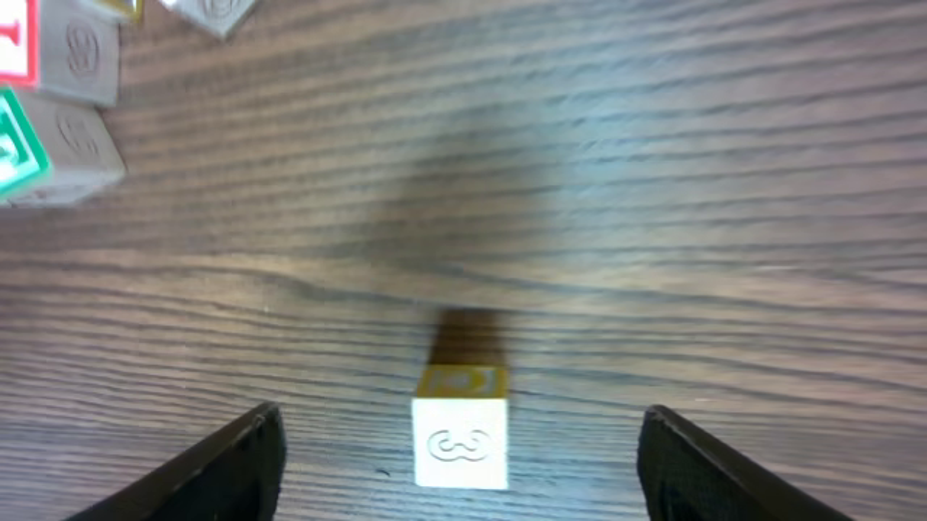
**Question:** Which way, right or left, should the view swing so the shot moves off the whitish block at pixel (461, 395) and onto the green-bordered block at pixel (63, 164)?
**Answer:** Left.

**Question:** Suppose the green-bordered block at pixel (63, 164) is centered in the frame; which way should the camera turn to center the whitish block at pixel (461, 395) instead, right or left?
**Answer:** Right.

**Question:** If the red-bordered block at pixel (23, 51) is the target, which direction of camera turn would worsen the aim, right or left?
**Answer:** Right.

**Question:** Cutting away the image from the top down, is the green-bordered block at pixel (63, 164) gone before the whitish block at pixel (461, 395)?
**Answer:** Yes.

**Question:** Picture a shutter sliding up over the image from the bottom. Which gets covered first: the red-bordered block at pixel (23, 51) or the green-bordered block at pixel (63, 164)?
**Answer:** The green-bordered block.

